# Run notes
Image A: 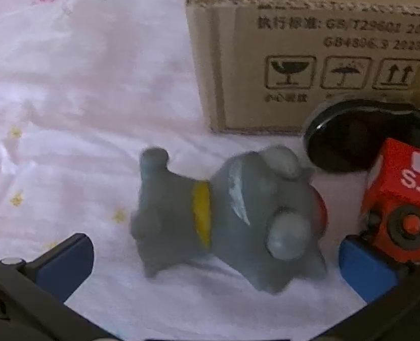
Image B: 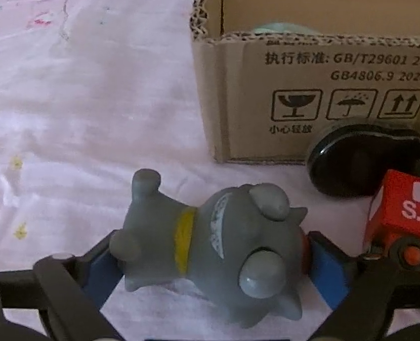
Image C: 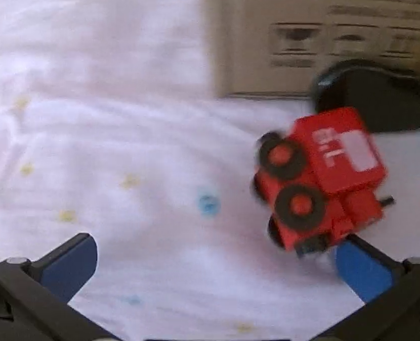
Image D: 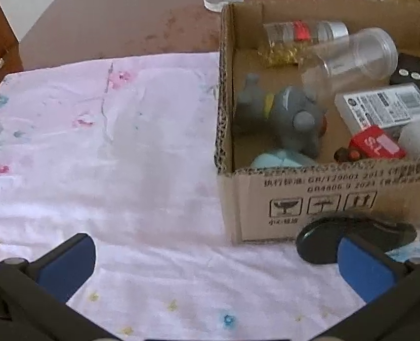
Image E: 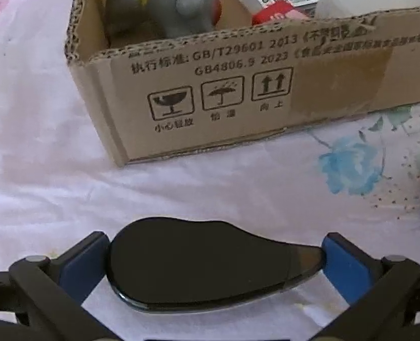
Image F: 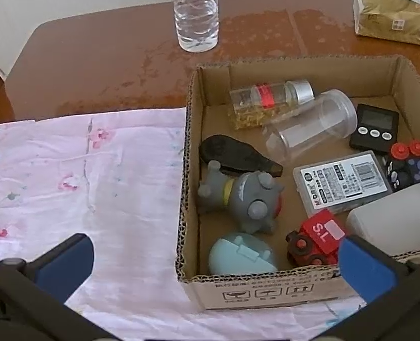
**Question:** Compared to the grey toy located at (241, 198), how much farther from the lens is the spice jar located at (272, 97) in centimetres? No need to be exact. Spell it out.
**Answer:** Seven centimetres

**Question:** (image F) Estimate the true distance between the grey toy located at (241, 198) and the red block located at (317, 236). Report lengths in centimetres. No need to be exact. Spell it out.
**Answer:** Seven centimetres

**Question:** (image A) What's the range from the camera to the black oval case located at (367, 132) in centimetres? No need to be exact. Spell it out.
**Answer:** Fifteen centimetres

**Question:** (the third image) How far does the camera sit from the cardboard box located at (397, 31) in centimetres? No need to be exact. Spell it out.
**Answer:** Fourteen centimetres

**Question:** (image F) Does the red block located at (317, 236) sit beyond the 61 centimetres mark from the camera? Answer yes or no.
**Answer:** No

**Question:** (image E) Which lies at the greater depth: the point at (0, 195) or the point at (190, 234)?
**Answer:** The point at (0, 195)

